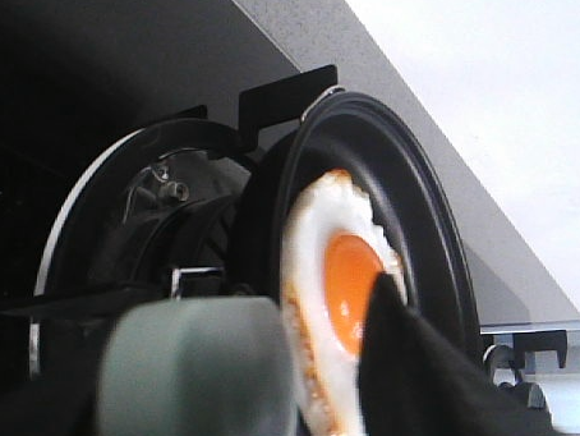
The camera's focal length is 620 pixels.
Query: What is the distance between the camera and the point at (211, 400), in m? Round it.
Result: 0.09 metres.
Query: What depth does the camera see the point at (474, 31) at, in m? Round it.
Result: 0.47 metres.
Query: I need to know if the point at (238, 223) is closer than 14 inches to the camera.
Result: Yep.
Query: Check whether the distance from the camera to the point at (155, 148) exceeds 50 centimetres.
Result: Nope.
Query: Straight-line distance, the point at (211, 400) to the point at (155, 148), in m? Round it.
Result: 0.16 metres.
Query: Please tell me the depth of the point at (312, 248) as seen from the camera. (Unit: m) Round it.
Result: 0.21 metres.
